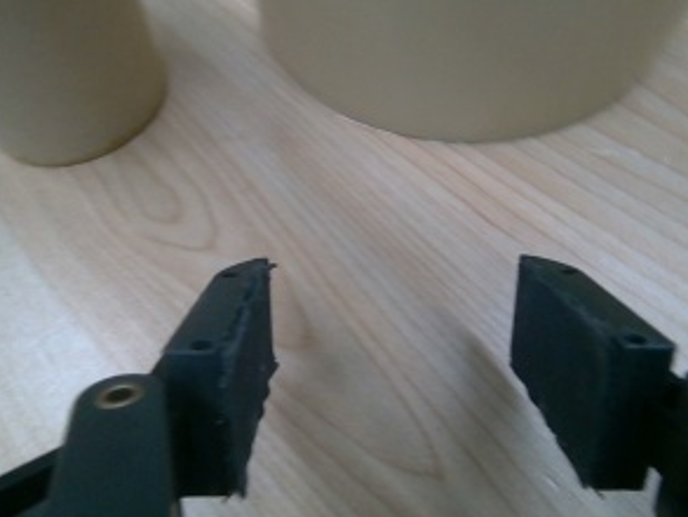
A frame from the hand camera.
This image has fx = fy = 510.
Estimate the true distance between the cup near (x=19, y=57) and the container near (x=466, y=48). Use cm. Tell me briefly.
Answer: Straight line: 10.0 cm.
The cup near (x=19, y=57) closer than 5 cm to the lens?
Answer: nope
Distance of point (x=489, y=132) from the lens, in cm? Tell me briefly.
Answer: Estimated at 13.8 cm.
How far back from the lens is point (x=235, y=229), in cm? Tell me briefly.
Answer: Somewhere near 13.4 cm.
